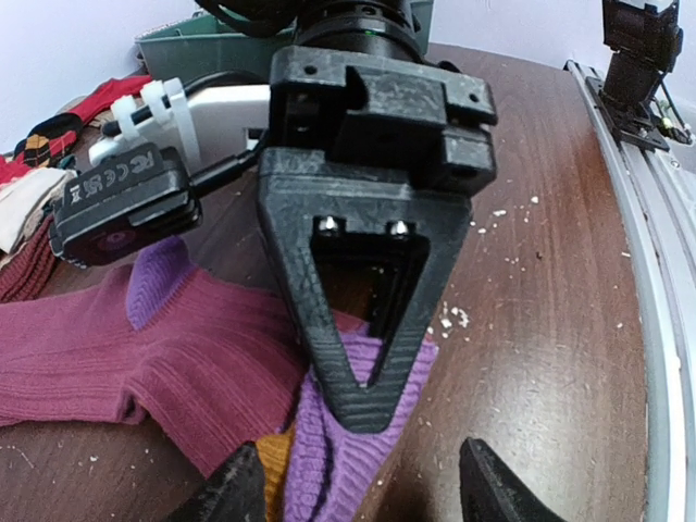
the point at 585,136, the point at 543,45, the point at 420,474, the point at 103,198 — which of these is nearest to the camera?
the point at 103,198

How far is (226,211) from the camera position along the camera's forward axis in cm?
21.2

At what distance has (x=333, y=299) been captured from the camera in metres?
0.16

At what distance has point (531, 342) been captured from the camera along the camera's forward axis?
147 millimetres

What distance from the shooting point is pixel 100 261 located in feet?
0.37

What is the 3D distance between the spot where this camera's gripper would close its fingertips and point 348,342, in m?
0.04

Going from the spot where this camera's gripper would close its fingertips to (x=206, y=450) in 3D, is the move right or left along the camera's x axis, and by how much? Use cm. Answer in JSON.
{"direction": "left", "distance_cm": 5.4}

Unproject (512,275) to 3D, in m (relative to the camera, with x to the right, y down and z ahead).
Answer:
(0.078, 0.002, 0.173)

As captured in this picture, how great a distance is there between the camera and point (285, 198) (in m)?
0.10

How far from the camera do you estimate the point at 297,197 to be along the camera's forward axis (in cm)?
9.6

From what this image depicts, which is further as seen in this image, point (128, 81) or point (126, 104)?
point (128, 81)

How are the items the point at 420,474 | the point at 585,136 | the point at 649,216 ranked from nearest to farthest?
the point at 420,474 < the point at 649,216 < the point at 585,136

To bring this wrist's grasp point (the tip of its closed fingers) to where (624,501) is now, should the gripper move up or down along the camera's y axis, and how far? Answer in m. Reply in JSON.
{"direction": "down", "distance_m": 0.036}

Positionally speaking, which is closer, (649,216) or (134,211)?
(134,211)

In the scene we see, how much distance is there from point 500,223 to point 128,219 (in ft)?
0.60

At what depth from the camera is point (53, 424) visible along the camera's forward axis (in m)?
0.12

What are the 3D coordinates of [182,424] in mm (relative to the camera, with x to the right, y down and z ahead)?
(-63, 55, 113)

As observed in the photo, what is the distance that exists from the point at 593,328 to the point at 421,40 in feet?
1.31

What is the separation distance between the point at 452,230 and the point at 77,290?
0.674 feet

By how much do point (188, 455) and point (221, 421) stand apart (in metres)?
0.02

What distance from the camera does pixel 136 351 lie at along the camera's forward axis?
14.4 centimetres

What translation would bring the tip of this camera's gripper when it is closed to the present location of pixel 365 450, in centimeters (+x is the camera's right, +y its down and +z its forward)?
(0.2, 0.3, 1.0)

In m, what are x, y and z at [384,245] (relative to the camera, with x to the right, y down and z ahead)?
(0.008, -0.008, 0.112)

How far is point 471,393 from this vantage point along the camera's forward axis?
0.438 feet

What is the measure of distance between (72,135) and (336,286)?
37.3cm

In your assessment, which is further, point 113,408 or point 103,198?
point 113,408
